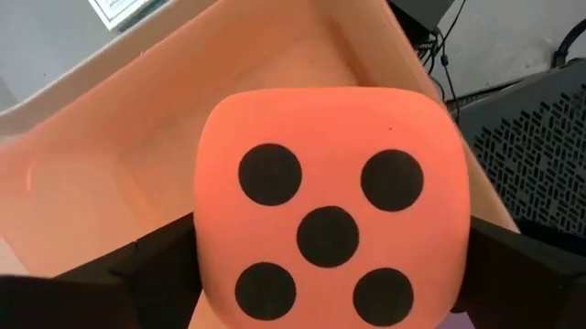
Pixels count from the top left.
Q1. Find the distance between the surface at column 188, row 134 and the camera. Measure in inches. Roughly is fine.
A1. Approximately 7 inches

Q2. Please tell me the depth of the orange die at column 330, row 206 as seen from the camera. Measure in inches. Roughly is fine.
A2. Approximately 3 inches

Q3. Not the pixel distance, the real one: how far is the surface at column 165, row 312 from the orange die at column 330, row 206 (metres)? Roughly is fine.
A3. Approximately 0.05 metres

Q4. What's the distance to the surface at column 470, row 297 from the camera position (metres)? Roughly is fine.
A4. Approximately 0.08 metres

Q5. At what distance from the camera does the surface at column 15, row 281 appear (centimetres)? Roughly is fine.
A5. Approximately 4 centimetres

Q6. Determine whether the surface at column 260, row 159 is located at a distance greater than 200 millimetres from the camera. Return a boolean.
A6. False

